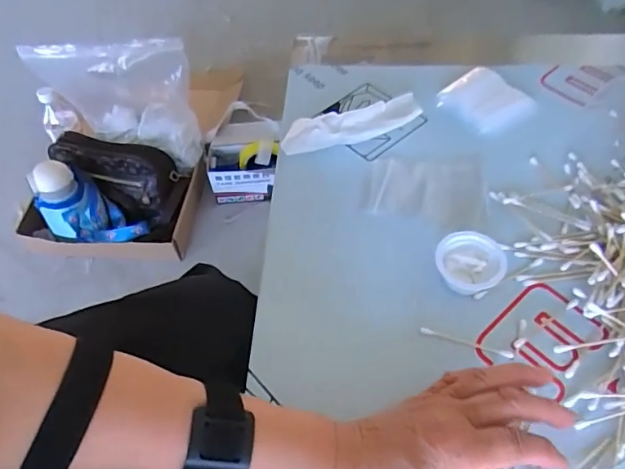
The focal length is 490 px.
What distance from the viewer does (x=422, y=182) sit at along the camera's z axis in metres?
0.477

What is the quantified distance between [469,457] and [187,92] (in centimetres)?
112.1

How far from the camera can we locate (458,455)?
277mm

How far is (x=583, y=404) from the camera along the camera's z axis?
348 millimetres

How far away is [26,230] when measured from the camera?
3.090 feet

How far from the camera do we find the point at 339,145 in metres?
0.495

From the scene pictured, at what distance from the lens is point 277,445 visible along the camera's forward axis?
0.934 feet

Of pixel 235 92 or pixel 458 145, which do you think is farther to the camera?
pixel 235 92

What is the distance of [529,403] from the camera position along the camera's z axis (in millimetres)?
307

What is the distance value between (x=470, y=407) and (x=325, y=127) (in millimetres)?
303

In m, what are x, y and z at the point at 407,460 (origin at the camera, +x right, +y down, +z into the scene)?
(0.054, 0.128, 0.279)

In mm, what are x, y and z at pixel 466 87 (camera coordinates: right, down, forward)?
(168, -162, 538)

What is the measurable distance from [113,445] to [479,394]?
216 mm

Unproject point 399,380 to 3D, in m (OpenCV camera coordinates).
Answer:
(0.068, 0.114, 0.384)

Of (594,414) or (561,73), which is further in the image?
(561,73)

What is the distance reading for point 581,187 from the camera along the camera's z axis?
0.463 m

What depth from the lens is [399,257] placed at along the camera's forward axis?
436 millimetres

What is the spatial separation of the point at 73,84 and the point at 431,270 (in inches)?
31.43

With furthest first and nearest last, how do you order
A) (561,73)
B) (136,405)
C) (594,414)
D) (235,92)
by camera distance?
(235,92)
(561,73)
(594,414)
(136,405)

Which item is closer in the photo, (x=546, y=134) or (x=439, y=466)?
(x=439, y=466)

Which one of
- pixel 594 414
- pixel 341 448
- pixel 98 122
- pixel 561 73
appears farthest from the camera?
pixel 98 122

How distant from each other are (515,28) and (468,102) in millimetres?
1275

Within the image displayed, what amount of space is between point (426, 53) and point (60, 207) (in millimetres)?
685
